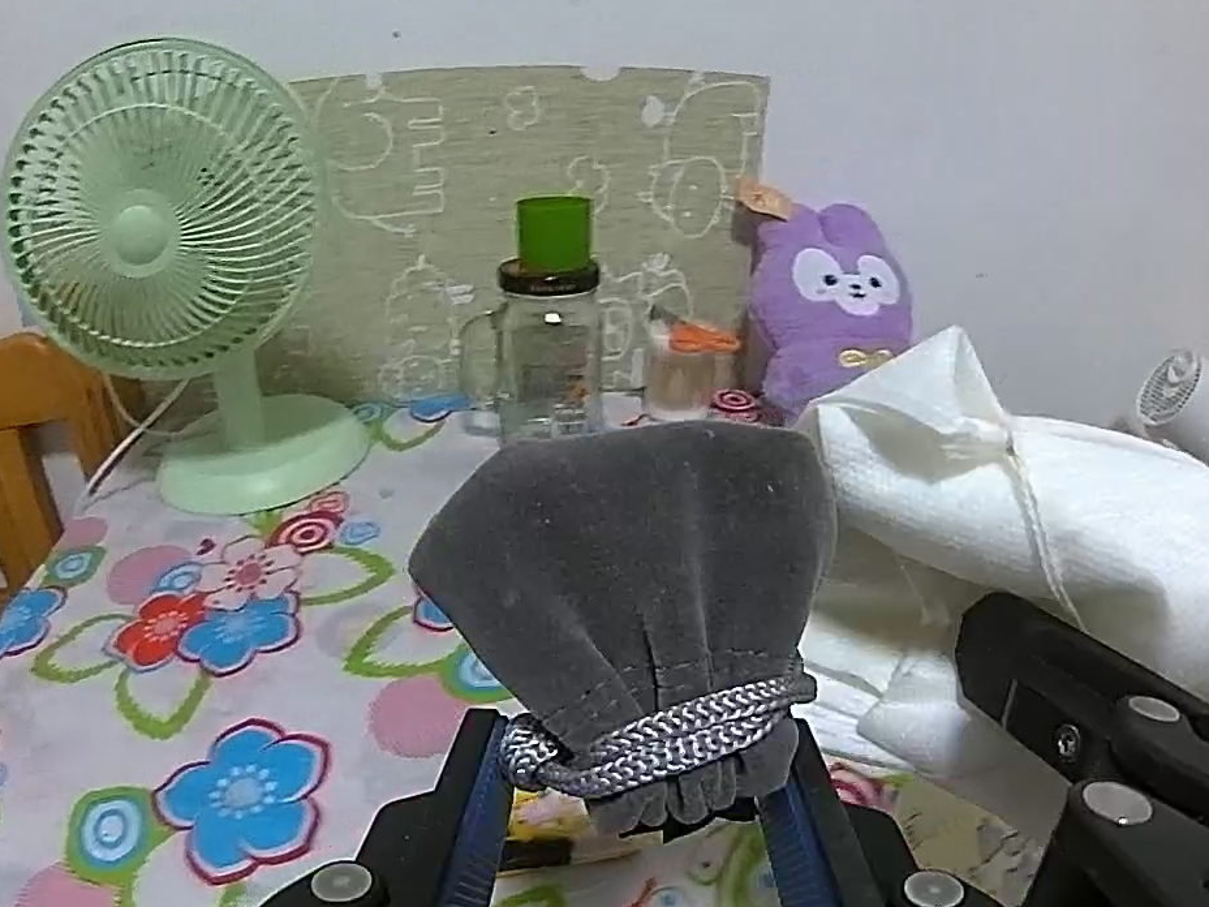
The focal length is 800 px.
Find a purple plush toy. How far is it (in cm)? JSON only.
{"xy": [827, 283], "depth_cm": 58.7}
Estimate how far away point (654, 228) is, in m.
0.640
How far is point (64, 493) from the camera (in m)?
0.660
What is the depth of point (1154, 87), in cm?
59.9
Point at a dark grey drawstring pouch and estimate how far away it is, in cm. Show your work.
Location: (632, 577)
Edges: (612, 433), (646, 826)
Size in pixels = √((646 - 612)² + (826 - 433)²) = 394 px
Physical size ≈ 5.0 cm
Distance = focal length × physical size / size in pixels = 800 × 5.0 / 394 = 10.2 cm
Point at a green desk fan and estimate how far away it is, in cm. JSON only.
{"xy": [162, 177], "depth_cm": 35.4}
